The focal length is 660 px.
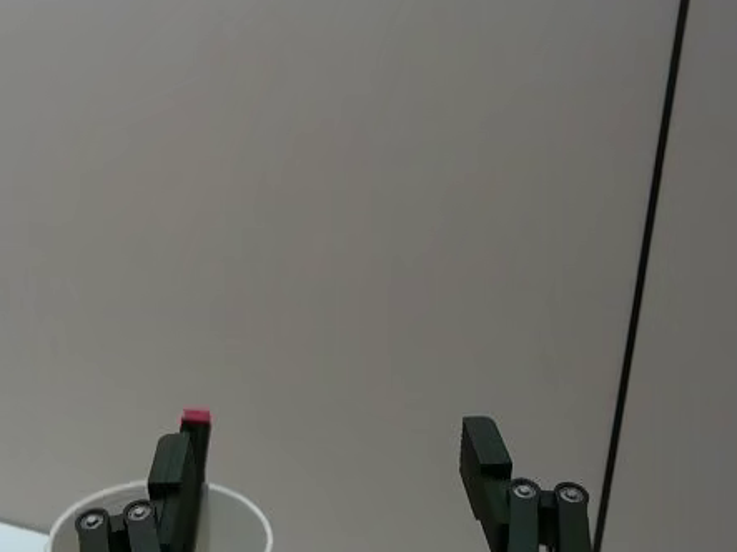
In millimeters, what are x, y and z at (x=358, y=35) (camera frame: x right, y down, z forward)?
(-5, -123, 330)

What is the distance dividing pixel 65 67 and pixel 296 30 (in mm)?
144

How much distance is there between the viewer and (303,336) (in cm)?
36.4

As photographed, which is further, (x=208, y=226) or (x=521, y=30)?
(x=208, y=226)

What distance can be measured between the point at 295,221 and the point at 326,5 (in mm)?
114

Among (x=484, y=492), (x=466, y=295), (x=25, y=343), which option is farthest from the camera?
(x=25, y=343)

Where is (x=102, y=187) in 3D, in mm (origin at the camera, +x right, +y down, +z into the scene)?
(-158, -53, 376)

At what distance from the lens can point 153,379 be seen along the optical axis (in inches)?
15.32

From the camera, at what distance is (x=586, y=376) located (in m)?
0.334

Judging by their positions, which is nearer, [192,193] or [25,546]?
[192,193]

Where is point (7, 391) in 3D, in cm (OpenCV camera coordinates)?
(-23.8, 7.6, 41.4)

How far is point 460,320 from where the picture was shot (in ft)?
1.125

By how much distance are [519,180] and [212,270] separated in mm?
174

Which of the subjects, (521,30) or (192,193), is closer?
(521,30)

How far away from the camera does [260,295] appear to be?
0.365 m

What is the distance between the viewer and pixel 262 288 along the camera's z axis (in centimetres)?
36.4

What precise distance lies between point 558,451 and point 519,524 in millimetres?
220

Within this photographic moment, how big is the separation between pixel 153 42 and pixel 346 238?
0.510ft

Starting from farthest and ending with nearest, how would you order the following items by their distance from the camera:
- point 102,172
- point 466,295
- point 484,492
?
point 102,172
point 466,295
point 484,492

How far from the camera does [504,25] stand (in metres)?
0.315

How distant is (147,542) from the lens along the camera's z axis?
129 mm

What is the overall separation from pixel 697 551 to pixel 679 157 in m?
0.191

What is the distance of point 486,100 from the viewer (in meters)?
0.322
